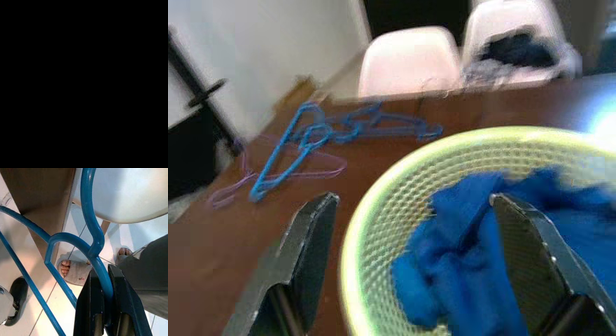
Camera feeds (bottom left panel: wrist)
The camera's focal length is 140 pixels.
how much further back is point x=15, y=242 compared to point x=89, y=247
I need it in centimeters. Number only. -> 56.6
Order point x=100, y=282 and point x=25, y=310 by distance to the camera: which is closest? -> point x=100, y=282
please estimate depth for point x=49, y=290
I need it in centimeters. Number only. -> 63.8
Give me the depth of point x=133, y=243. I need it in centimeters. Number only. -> 77.2
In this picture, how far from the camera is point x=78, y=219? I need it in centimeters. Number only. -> 72.2
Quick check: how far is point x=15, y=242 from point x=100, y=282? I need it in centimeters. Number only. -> 64.6
